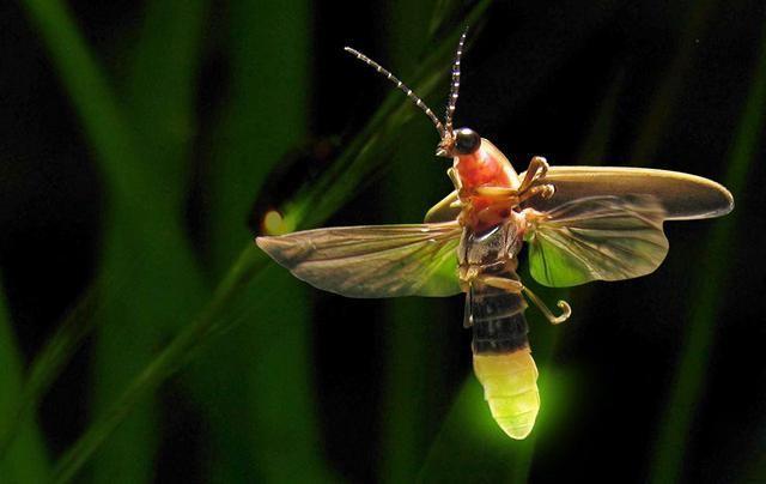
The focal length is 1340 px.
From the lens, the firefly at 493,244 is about 0.054 meters away.
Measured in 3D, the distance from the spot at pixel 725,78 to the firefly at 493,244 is 0.022 meters.
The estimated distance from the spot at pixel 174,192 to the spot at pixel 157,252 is 0.003 meters.
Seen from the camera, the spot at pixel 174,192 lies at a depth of 0.070 meters.
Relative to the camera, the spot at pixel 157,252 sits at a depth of 0.069 meters.
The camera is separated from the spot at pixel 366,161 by 0.061 meters.
